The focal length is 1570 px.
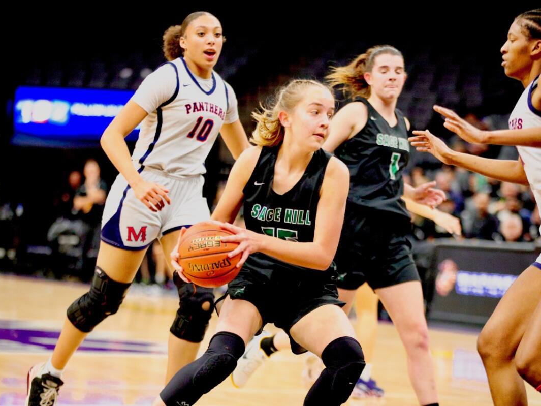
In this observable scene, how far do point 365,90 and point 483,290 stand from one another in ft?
29.2

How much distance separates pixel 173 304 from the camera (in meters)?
21.3

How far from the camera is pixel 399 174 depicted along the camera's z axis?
9185 mm

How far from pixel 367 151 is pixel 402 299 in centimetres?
95

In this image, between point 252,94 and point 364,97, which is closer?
point 364,97

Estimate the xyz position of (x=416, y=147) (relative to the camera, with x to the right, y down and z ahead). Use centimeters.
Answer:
(68, -26, 730)

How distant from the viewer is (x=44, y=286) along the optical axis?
24.4 meters

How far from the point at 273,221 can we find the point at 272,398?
3056mm

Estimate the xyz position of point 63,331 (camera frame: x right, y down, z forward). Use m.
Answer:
(-1.05, 0.65, 7.95)

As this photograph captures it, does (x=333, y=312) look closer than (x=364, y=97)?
Yes

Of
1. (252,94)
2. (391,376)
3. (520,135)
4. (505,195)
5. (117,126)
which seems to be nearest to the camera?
(520,135)

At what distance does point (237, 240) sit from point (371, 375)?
6.02 metres

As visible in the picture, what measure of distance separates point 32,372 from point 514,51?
295 centimetres

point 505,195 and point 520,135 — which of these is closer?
point 520,135

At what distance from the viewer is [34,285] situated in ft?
80.7

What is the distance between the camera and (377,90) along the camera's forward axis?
929cm

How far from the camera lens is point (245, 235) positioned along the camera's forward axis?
19.9ft

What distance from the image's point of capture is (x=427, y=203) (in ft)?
31.4

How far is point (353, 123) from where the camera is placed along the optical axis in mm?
9061

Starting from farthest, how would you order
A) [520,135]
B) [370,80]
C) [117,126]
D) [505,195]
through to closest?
[505,195] → [370,80] → [117,126] → [520,135]

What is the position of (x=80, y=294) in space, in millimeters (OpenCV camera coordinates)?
(-2689, 1294, 22245)

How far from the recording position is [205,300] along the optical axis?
7.79 m

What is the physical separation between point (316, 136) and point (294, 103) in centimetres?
26
